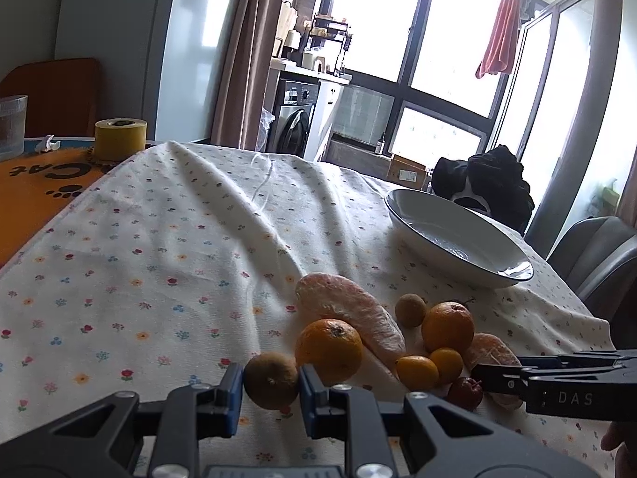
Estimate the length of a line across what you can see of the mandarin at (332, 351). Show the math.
True size ≈ 3.9 cm
Opposite edges: (300, 332), (359, 368)
Apparent size = √((359 − 300)² + (368 − 332)²) = 69 px
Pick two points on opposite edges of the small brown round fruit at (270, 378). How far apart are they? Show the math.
True size ≈ 2.4 cm
Opposite edges: (270, 352), (270, 410)
Apparent size = 410 − 352 = 58 px
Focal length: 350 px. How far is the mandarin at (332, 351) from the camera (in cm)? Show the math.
Depth = focal length × true size ÷ apparent size = 350 × 3.9 ÷ 69 = 19.8 cm
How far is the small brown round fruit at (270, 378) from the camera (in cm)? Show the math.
Depth = focal length × true size ÷ apparent size = 350 × 2.4 ÷ 58 = 14.5 cm
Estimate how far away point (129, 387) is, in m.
0.17
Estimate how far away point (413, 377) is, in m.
0.20
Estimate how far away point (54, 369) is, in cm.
16.2
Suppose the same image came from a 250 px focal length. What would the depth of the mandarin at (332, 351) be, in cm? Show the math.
Depth = focal length × true size ÷ apparent size = 250 × 3.9 ÷ 69 = 14.1 cm
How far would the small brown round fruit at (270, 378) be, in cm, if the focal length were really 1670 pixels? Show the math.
Depth = focal length × true size ÷ apparent size = 1670 × 2.4 ÷ 58 = 69.1 cm
